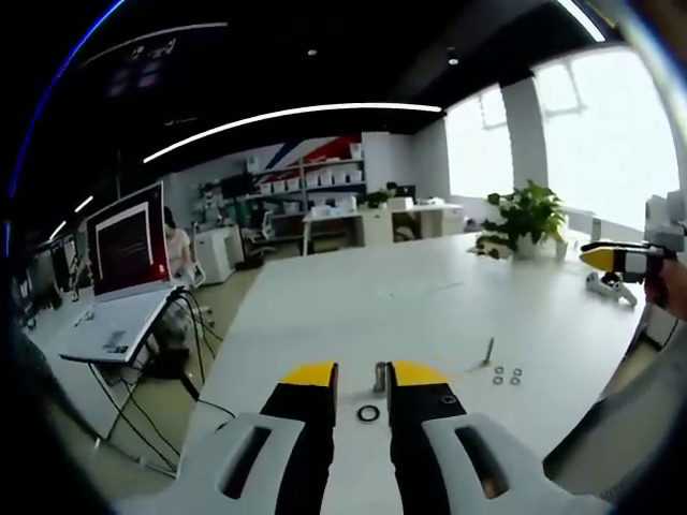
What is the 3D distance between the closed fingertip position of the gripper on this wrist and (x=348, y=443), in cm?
23.4

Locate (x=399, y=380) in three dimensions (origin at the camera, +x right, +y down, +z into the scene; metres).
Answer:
(0.017, 0.050, 0.087)

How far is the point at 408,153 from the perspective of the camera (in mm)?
5387

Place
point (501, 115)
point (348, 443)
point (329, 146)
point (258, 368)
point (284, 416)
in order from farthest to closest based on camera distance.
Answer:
point (329, 146)
point (501, 115)
point (258, 368)
point (348, 443)
point (284, 416)

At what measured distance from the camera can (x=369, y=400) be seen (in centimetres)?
31.9

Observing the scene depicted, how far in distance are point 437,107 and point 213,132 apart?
418.5cm

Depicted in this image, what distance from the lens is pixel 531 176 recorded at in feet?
6.60

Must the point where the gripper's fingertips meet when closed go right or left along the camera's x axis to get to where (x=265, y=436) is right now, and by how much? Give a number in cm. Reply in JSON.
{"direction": "left", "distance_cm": 2.7}

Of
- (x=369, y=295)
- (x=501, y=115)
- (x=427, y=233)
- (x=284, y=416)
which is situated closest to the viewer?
(x=284, y=416)

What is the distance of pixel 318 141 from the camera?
16.673 ft

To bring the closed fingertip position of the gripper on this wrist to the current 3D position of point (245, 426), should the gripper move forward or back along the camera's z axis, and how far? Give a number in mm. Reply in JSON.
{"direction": "back", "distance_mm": 73}

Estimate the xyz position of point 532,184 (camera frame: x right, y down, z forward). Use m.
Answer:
(0.771, -0.350, 0.748)

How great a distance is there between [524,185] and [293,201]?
190.78 inches

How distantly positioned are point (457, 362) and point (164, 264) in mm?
643

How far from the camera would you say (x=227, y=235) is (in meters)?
3.40

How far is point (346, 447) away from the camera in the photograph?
0.771 feet

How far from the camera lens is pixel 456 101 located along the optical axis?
3.04 meters

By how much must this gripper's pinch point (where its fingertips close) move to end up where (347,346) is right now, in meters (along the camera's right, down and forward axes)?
(-0.024, 0.129, 0.341)

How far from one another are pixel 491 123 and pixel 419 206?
1836 mm

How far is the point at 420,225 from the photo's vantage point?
4128 mm

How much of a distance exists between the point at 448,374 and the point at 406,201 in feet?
10.07

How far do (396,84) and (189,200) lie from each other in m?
5.54

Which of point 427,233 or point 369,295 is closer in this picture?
point 369,295

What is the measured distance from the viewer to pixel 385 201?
349.3 centimetres

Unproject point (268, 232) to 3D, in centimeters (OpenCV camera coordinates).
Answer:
(-195.6, -65.4, 460.2)

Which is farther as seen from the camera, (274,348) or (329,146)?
(329,146)
